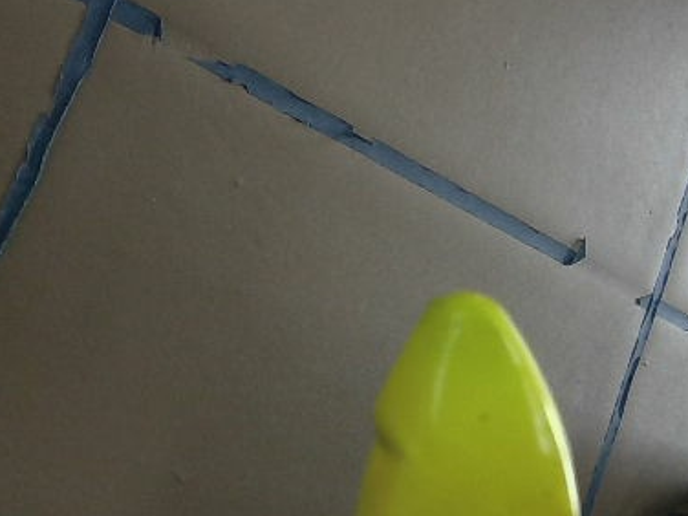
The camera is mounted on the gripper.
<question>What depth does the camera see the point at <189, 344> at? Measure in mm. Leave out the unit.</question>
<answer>361</answer>
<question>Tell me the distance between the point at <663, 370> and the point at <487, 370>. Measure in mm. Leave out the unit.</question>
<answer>352</answer>
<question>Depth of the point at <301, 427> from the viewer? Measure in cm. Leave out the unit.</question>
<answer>40.1</answer>
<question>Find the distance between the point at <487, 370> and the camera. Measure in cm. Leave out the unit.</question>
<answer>26.0</answer>
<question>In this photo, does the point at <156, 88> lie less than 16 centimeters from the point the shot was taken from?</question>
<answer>No.</answer>
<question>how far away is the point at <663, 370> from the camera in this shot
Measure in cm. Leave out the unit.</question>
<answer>56.6</answer>
